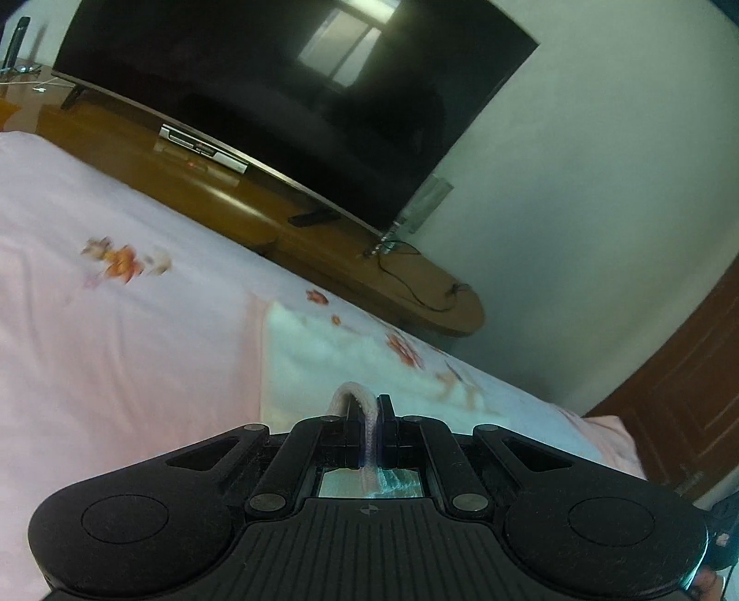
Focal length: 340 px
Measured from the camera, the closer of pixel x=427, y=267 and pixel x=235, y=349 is pixel x=235, y=349.
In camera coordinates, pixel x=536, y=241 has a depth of 1.154 m.
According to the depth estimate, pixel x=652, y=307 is 1.344 m from the camera.
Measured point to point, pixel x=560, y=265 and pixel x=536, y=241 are 0.164 m apart.
